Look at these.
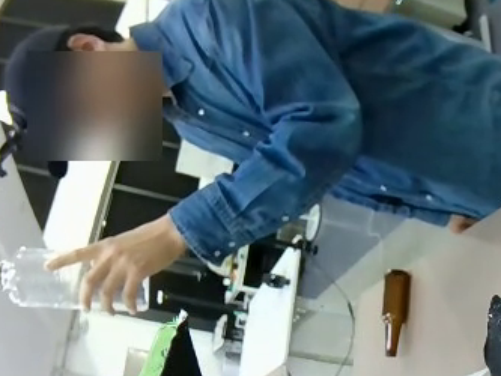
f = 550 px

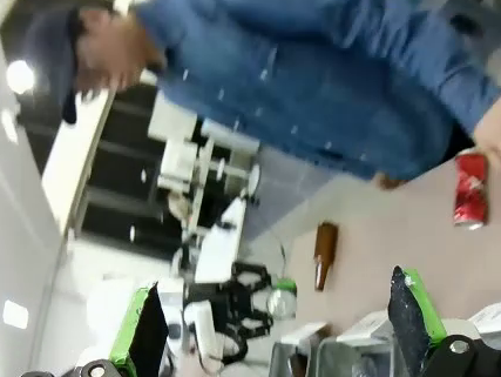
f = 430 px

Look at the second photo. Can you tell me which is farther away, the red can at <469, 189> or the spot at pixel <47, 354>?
Farther: the spot at pixel <47, 354>
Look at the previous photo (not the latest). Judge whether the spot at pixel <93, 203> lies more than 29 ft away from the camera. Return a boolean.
false
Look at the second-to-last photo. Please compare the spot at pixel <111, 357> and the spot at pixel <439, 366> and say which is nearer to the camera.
It's the spot at pixel <439, 366>.
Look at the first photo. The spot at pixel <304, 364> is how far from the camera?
I'd estimate 9.9 ft.
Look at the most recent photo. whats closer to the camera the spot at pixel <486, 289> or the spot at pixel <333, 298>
The closer one is the spot at pixel <486, 289>.
